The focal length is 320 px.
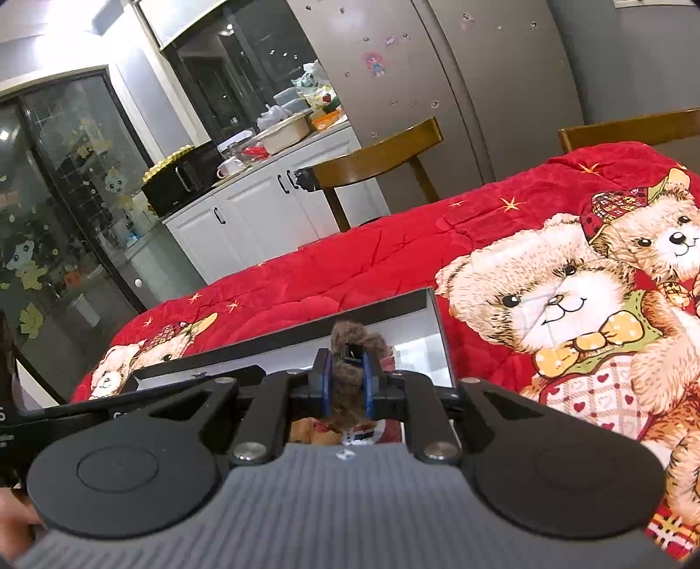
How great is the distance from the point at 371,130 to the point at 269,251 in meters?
1.00

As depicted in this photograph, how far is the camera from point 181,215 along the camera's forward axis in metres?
1.79

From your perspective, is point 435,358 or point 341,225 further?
point 341,225

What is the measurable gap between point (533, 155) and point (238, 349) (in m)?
1.26

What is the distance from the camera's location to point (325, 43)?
93.0cm

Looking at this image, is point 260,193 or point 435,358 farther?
point 260,193

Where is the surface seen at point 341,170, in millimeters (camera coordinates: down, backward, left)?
(-319, -934, 12)

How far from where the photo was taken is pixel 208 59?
1.68m

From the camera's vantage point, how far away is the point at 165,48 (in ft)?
5.14

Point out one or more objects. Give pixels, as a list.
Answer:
- brown fuzzy hair tie (353, 346)

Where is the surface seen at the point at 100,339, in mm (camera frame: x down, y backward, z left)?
(328, -1363, 1311)

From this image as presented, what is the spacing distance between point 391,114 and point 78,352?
1803 mm

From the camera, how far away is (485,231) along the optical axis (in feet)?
0.94

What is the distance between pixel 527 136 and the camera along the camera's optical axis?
3.324 feet

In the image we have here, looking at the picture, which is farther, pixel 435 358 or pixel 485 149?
pixel 485 149

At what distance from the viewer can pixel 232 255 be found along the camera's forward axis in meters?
1.91

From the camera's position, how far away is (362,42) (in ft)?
3.00

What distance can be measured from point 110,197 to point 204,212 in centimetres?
67.5
